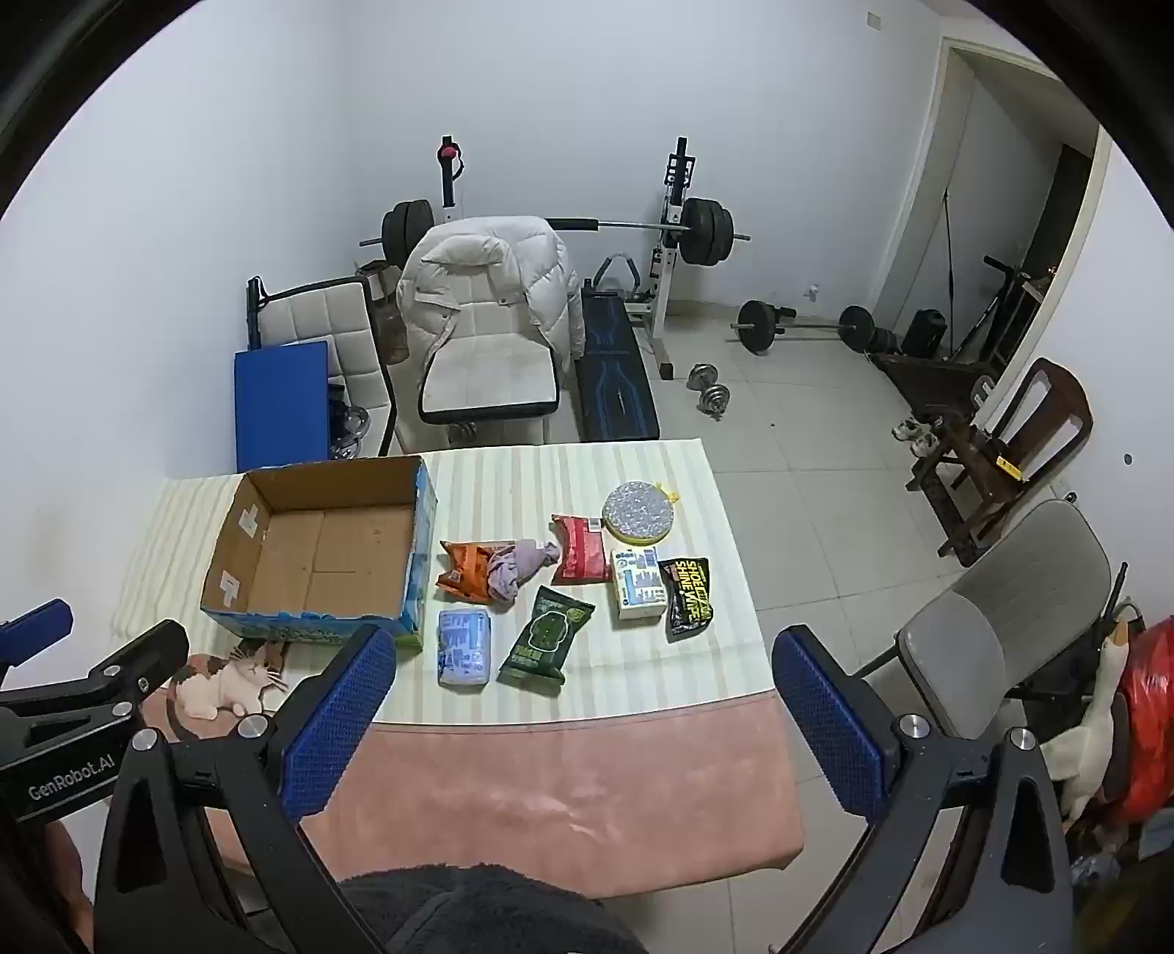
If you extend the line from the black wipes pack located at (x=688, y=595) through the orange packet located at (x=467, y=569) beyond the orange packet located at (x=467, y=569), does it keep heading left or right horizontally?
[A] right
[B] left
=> B
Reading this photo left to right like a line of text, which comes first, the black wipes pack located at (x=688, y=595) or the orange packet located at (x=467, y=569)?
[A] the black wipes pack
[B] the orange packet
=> B
